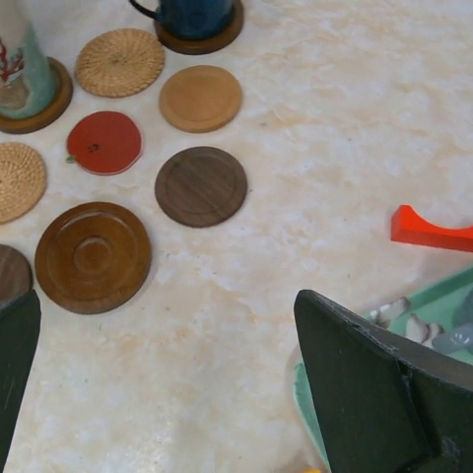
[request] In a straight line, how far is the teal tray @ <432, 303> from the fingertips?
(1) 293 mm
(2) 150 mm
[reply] 1
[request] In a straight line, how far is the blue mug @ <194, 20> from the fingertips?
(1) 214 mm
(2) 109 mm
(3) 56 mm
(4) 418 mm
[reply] 4
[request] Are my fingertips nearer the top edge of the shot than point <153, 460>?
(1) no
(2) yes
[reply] 2
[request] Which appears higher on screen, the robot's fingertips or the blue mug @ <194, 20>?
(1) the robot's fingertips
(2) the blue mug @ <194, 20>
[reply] 2
